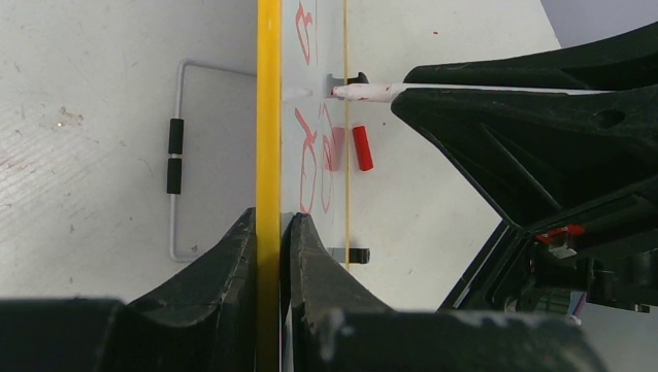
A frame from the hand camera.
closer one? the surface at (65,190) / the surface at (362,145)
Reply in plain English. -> It's the surface at (65,190).
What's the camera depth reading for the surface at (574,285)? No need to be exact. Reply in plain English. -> That's 0.52m.
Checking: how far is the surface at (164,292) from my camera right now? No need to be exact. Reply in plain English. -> 0.08m from the camera.
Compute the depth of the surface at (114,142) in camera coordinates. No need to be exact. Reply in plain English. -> The camera is 0.30m from the surface at (114,142).
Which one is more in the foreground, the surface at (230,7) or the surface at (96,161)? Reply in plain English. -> I'd say the surface at (96,161).
